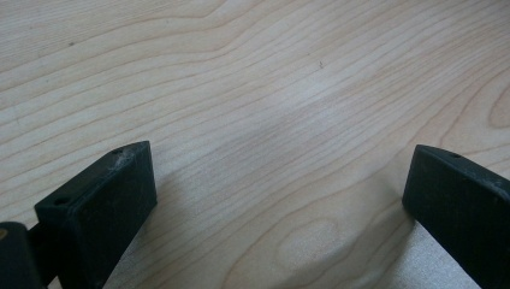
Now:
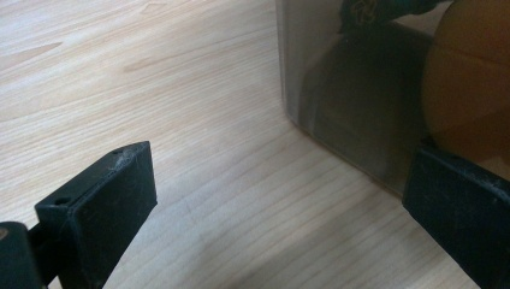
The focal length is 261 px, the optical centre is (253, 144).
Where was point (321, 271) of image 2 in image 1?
[449, 17]
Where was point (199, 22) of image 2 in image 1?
out of view
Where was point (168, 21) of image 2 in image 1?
out of view
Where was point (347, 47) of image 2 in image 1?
out of view
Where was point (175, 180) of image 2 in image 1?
out of view
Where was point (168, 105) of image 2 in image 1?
out of view
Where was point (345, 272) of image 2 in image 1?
[470, 17]
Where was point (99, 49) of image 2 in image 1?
out of view
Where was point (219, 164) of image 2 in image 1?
out of view
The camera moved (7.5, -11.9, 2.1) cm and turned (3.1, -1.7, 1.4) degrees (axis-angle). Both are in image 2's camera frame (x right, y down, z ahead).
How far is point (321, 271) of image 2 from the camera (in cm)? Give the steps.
Match in image 1: (449, 17)
Lens distortion: small
Corrected for the turn = (449, 17) rotated by (-3.1, 1.7, -1.4) degrees = (453, 27)
Shift in y = 27 - 271 = -244 px
Pixels from centre = 27 - 144 = -117 px
Depth = (focal length × move down - pixels from centre × move ahead) / shift = (261 × (-11.9) - (-117) × 2.1) / (-244) = (-3105.9 - (-245.7)) / (-244) = -2860.2 / (-244) = 11.7 cm
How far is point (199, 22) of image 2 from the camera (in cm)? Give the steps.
Match in image 1: out of view, so can't triangulate
Depth ≈ 20.2 cm
